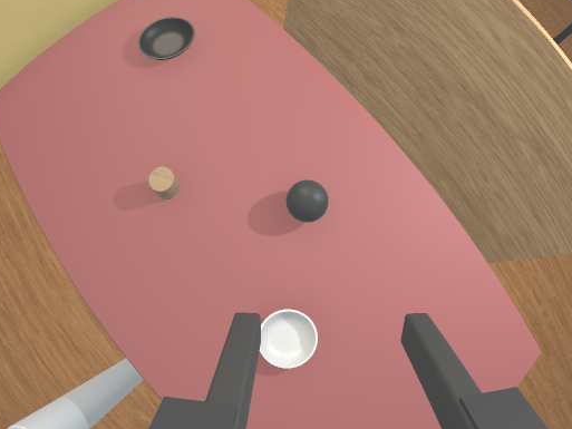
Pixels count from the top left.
> between the surface at (45, 286) and the surface at (35, 154) which is further from camera
the surface at (45, 286)
> between the surface at (339, 46) and the bowl at pixel (288, 339) which is further from camera
the surface at (339, 46)
> Tell me how far into the scene the cylinder at pixel (164, 183) sits, measured from the camera.
41.5 cm
